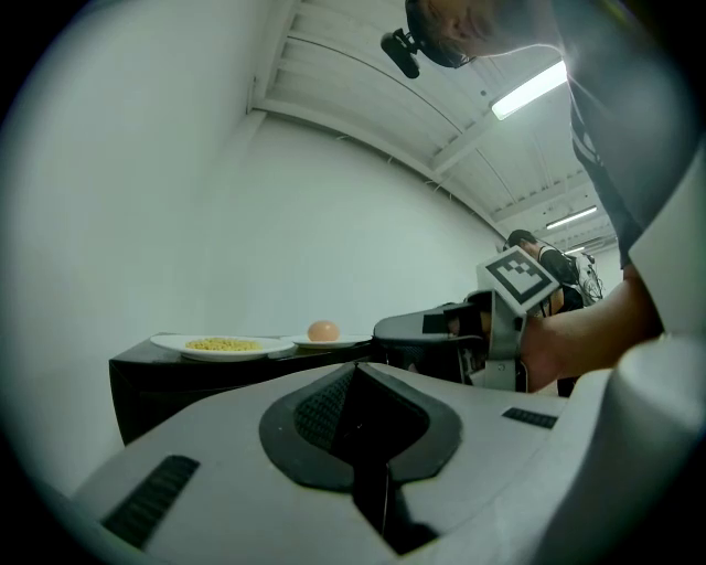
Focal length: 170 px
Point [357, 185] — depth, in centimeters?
125.5 centimeters
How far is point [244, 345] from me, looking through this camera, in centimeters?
14.4 centimeters
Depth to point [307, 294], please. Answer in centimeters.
93.3 centimeters
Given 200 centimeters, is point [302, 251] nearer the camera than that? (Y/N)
Y
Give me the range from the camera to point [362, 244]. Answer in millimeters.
1165 millimeters
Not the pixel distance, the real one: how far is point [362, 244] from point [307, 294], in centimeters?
52.3 centimeters
